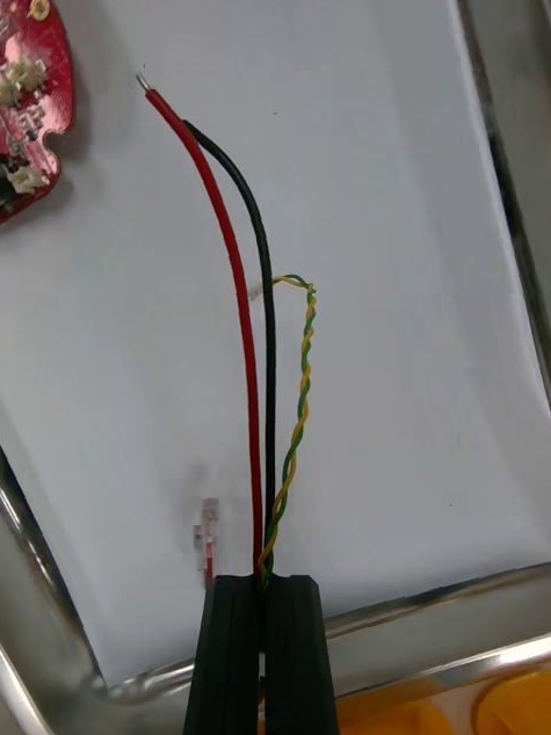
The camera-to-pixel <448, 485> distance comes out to 185 mm.
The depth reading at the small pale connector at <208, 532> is 188 mm.
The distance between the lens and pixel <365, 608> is 195 mm.
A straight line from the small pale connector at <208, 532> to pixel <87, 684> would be 85 mm long.
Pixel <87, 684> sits 191 mm from the camera.
